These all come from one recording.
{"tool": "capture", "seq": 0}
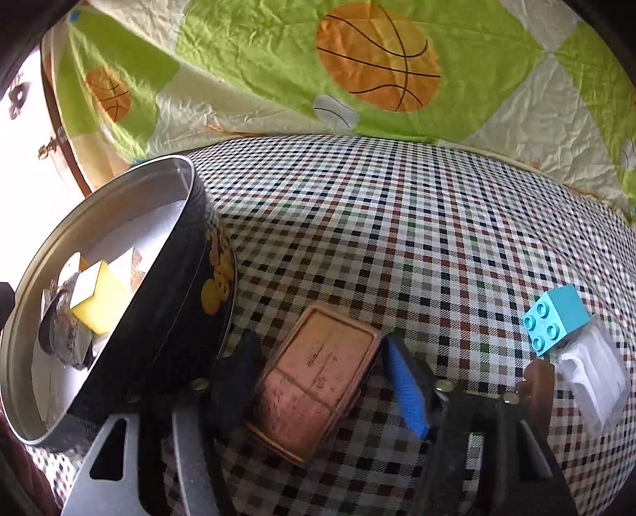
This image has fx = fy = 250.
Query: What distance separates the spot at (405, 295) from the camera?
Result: 14.4 cm
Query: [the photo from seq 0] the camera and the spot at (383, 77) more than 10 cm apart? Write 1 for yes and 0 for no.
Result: 1
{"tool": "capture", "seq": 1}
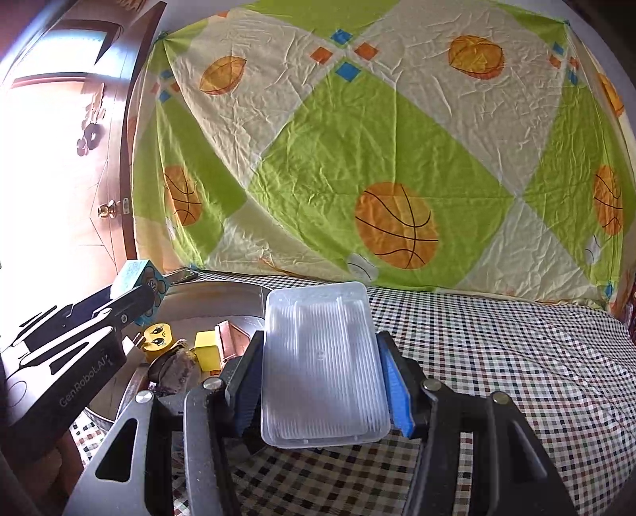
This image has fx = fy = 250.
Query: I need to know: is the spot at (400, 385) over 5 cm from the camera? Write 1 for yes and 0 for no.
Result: 1
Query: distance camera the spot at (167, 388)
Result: 15.9 cm
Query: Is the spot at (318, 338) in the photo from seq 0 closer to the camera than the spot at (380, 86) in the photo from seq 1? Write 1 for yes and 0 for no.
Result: 1
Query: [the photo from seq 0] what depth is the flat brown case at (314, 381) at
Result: 9.7 cm
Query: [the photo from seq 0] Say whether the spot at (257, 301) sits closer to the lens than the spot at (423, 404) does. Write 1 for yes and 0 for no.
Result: 0
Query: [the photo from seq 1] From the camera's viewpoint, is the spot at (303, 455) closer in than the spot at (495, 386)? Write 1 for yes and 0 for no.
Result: 1
